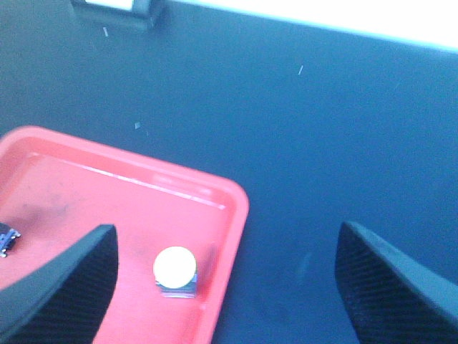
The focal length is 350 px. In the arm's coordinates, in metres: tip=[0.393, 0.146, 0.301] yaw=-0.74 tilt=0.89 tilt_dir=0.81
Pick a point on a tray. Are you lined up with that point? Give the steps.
Tray: at (66, 184)
Where the gripper would land, going straight down: (211, 328)
Offset right in the picture ≈ -0.199 m
Offset up in the picture ≈ 0.173 m
Picture right, in the arm's axes = (cos(yaw), sin(yaw)) = (cos(-0.74), sin(-0.74)) = (0.738, -0.674)
Picture up, in the arm's axes = (-sin(yaw), cos(yaw)) = (0.674, 0.738)
Move = offset right * picture right + offset up * picture up = -0.199 * (0.738, -0.674) + 0.173 * (0.674, 0.738) = (-0.030, 0.262) m
New position = tip + move = (0.393, 0.146) + (-0.030, 0.262) = (0.363, 0.408) m
Distance to move = sqrt((-0.030)^2 + 0.262^2) = 0.264 m
Lined up (within 0.02 m)? 0.264 >= 0.02, so no
